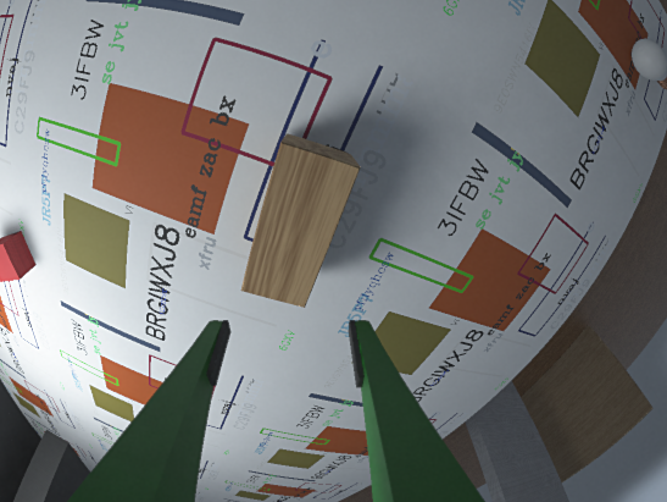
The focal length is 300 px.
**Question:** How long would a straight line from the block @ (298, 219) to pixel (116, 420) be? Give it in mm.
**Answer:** 572mm

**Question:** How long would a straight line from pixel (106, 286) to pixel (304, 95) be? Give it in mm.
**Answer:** 279mm

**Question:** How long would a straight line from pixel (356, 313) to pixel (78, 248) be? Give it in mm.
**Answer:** 302mm

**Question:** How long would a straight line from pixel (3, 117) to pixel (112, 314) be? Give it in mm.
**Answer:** 267mm

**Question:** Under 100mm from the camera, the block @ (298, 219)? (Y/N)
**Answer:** N

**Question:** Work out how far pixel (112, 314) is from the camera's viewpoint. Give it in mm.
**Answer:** 276mm

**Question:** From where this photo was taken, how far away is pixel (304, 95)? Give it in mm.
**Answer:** 193mm

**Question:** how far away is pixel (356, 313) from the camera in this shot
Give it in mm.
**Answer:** 291mm

